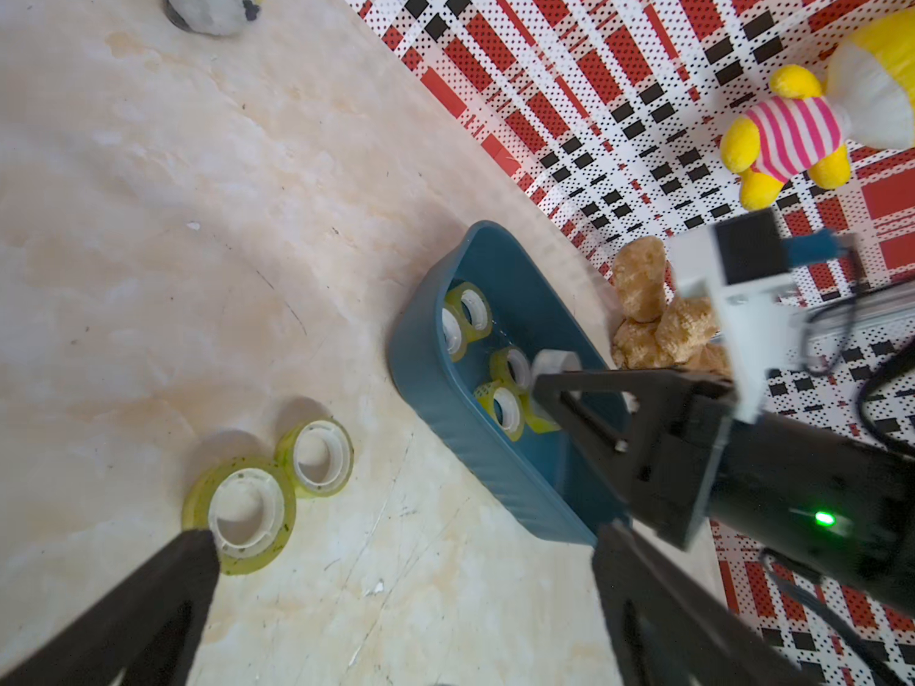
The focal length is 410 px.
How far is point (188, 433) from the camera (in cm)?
19.9
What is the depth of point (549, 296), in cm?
37.0
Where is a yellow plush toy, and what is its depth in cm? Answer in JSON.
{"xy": [883, 78], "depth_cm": 34.9}
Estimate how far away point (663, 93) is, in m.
0.488
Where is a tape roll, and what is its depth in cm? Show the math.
Location: (241, 500)
Edge pixels: (208, 471), (279, 552)
Apparent size = sqrt((279 - 208)**2 + (552 - 471)**2) = 108 px
Actual size ~ 4.9 cm
Distance = focal length * actual size / apparent size = 410 * 4.9 / 108 = 18.6 cm
